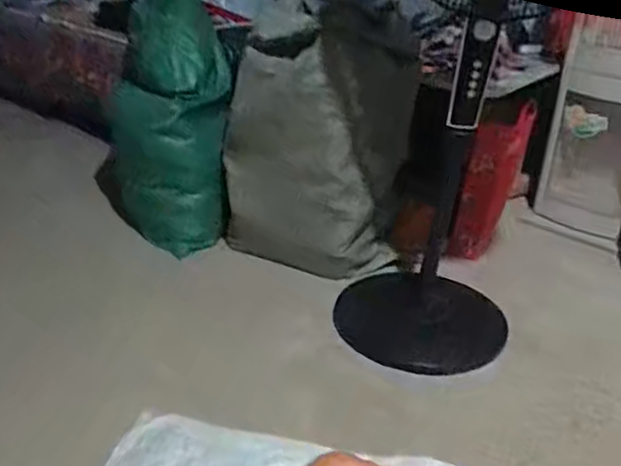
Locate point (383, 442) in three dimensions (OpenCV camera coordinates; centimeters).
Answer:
(13.9, 39.8, 124.2)

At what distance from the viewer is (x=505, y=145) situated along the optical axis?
1786mm

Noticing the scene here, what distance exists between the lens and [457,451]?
1.224m

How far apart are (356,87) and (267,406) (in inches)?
28.14

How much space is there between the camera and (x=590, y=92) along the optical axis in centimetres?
189.1

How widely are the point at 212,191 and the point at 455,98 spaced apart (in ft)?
3.258

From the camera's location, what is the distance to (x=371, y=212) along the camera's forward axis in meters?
1.653

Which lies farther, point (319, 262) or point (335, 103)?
point (319, 262)

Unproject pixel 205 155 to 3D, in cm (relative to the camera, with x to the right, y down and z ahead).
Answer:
(-31.5, -23.1, 194.1)

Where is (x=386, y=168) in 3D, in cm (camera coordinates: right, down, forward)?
(20.0, -16.8, 170.8)

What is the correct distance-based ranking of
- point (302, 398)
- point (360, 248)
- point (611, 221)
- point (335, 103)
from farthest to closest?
point (611, 221)
point (360, 248)
point (335, 103)
point (302, 398)

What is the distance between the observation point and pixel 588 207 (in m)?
2.048

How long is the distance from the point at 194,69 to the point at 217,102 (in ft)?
0.528

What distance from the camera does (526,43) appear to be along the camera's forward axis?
2124mm

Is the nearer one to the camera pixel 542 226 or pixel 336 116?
pixel 336 116

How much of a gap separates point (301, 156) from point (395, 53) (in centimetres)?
33.5

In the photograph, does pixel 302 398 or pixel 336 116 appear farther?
pixel 336 116

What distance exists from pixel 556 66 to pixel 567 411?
43.53 inches

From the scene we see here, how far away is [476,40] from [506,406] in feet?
2.309

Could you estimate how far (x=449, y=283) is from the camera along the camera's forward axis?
1585 millimetres

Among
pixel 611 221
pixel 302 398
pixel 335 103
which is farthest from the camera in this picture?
pixel 611 221

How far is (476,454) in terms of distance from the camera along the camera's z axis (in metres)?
1.220

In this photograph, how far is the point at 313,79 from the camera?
4.775 ft
